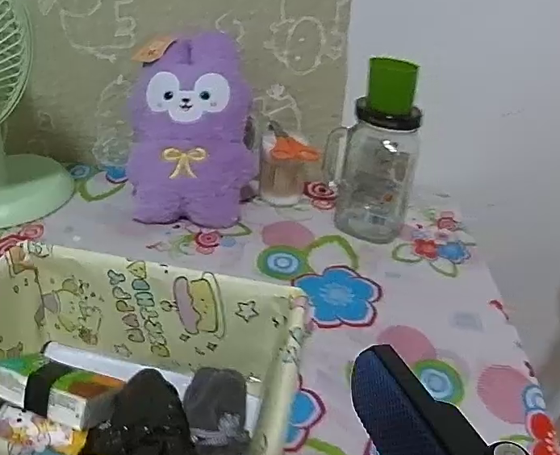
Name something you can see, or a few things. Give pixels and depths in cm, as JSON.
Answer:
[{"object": "purple plush toy", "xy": [191, 133], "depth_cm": 49.9}]

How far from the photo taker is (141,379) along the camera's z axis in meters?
0.280

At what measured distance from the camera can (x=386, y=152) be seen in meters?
0.489

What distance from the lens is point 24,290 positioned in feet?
0.985

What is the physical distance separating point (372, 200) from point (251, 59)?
0.741 feet

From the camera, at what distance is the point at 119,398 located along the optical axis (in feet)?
0.899

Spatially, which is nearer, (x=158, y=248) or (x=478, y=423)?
(x=478, y=423)

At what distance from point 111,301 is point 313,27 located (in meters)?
0.410

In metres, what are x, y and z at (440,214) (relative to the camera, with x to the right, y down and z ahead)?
(0.204, -0.014, 0.602)

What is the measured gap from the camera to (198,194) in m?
0.507

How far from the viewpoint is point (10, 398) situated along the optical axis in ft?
0.849

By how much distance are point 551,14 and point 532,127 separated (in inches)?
6.10

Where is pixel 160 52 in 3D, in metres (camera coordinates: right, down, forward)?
(-0.130, -0.199, 0.529)

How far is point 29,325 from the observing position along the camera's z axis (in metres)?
0.309

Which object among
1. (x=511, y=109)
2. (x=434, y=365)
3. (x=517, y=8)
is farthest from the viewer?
(x=511, y=109)

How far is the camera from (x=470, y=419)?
1.104 feet

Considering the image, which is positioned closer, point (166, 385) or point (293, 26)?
point (166, 385)

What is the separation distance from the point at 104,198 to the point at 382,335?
0.353m
